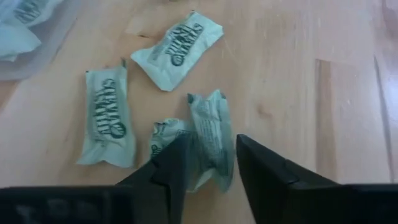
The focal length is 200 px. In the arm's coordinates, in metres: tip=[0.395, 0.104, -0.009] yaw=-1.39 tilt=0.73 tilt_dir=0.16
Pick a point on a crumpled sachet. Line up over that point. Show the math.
Crumpled sachet: at (208, 133)
Going straight down, the gripper lands at: (216, 145)
Error right in the picture ≈ -0.005 m
Error up in the picture ≈ 0.004 m
Picture right, in the arm's axes = (cos(yaw), sin(yaw)) = (cos(-1.39), sin(-1.39)) = (0.180, -0.984)
Picture up, in the arm's axes = (-sin(yaw), cos(yaw)) = (0.984, 0.180)
Move = error right · picture right + error up · picture up = -0.005 · (0.180, -0.984) + 0.004 · (0.984, 0.180) = (0.003, 0.006) m
New position = tip + move = (0.395, 0.104) + (0.003, 0.006) = (0.398, 0.110) m
Length of the move = √(0.003² + 0.006²) = 0.007 m
Lined up to begin with (within 0.02 m)? 0.007 < 0.02, so yes
